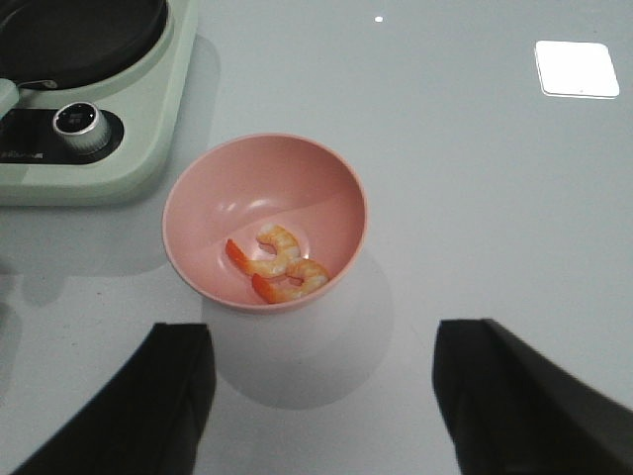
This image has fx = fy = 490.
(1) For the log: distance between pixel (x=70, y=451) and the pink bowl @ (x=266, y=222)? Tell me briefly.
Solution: Roughly 11.8 in in a straight line.
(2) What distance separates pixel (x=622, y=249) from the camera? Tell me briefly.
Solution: 14.5 in from the camera.
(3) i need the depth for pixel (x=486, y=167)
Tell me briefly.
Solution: It's 16.0 in away.
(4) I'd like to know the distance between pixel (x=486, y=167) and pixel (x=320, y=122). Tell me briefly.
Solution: My estimate is 5.8 in.
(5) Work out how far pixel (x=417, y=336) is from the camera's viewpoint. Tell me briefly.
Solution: Somewhere near 13.3 in.
